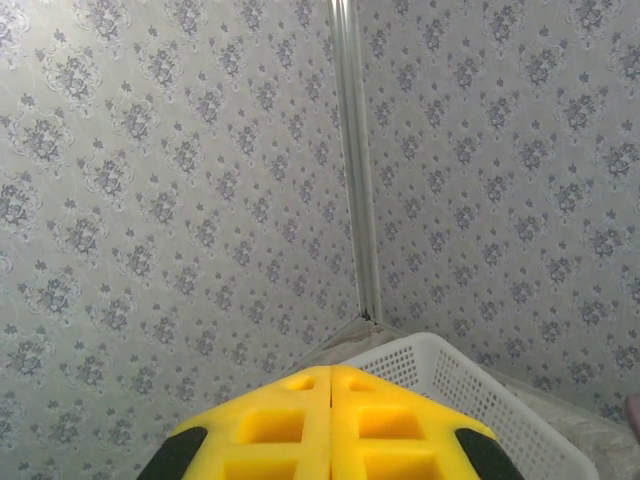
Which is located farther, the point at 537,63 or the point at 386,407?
the point at 537,63

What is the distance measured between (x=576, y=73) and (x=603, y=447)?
0.564m

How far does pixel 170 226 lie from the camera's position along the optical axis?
2.015 ft

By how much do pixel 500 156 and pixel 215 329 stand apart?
58.4 cm

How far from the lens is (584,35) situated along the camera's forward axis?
521mm

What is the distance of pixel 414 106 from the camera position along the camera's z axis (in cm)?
73.6

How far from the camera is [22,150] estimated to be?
0.464 meters

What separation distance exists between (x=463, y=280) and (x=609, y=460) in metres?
0.364

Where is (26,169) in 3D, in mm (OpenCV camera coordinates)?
(-361, -86, 470)

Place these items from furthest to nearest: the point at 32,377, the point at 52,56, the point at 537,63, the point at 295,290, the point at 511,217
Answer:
the point at 295,290
the point at 511,217
the point at 537,63
the point at 32,377
the point at 52,56

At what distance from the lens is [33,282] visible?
49.8 cm

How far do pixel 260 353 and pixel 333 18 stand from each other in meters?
0.678

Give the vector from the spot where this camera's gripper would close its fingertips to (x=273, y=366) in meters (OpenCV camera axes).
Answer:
(-0.112, 0.235, 0.748)

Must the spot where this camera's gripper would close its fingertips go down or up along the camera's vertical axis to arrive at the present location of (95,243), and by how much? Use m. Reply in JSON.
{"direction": "up", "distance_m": 0.031}

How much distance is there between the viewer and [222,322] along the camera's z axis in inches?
28.41

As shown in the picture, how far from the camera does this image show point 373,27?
731 mm

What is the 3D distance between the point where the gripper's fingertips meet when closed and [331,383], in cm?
1.5

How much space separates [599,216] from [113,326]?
2.465 feet

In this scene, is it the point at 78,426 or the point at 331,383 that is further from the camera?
the point at 78,426

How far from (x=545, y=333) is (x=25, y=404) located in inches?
32.95

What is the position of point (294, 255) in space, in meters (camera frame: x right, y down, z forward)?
(-0.063, 0.031, 0.818)

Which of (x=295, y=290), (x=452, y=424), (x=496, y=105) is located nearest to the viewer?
(x=452, y=424)

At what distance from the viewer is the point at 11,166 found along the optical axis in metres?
0.459

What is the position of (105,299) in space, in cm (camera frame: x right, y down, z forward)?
(-31.9, 8.6, 56.6)

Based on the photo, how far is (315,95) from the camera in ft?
2.518

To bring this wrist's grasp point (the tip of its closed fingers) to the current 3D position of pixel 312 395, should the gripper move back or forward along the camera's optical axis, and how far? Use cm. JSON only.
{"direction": "back", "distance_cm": 1.8}

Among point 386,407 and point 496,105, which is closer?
point 386,407
